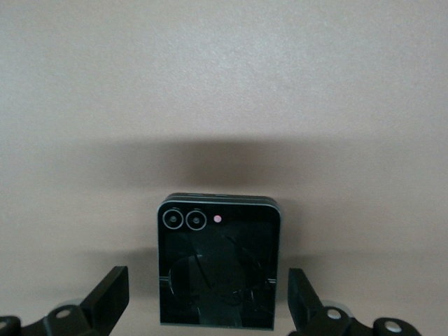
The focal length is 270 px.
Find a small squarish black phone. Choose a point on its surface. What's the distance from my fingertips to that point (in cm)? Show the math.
Where the fingertips would meet: at (209, 273), depth ≈ 16.4 cm
Small squarish black phone: at (218, 239), depth ≈ 15.3 cm
Ahead = object depth − fingertip depth = 15.3 − 16.4 = -1.1 cm
Right of the fingertips ≈ 0.6 cm
Down from the fingertips ≈ -2.3 cm
Straight-line distance = √(ahead² + right² + down²) = √((-1.1)² + 0.6² + (-2.3)²) = 2.6 cm
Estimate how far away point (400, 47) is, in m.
0.14
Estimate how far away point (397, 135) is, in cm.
15.2
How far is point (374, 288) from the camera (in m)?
0.17
